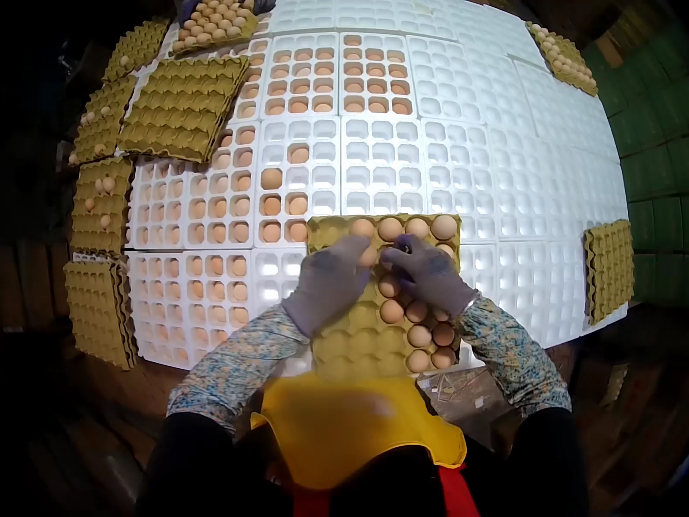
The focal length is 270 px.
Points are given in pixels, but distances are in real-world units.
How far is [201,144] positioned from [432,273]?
52.8 cm

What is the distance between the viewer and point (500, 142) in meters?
0.544

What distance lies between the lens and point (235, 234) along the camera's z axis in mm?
565

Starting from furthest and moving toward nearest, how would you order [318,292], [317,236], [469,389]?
1. [469,389]
2. [317,236]
3. [318,292]

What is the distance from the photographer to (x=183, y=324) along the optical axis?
548mm

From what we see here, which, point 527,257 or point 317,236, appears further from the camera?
point 527,257

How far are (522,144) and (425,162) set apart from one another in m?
0.313

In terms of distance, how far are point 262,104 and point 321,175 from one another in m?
0.233

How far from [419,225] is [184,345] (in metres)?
0.604

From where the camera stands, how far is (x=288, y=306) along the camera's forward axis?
0.342 m

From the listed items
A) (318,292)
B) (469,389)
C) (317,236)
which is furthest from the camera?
(469,389)

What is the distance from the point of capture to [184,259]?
1.772 ft

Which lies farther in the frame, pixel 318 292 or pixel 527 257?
pixel 527 257

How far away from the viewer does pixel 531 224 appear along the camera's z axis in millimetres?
552

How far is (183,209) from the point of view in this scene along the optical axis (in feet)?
1.773

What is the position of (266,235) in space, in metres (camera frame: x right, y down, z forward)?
(-0.170, -0.049, 0.563)

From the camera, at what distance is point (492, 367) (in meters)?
0.320

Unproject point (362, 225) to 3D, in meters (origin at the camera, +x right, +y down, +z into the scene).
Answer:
(0.032, -0.056, 0.452)

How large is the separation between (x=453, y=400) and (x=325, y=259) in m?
1.486

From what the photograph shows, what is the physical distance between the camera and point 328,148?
58.4 centimetres

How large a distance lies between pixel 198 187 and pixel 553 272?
3.081 ft

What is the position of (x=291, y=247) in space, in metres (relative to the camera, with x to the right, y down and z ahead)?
(-0.109, -0.021, 0.536)
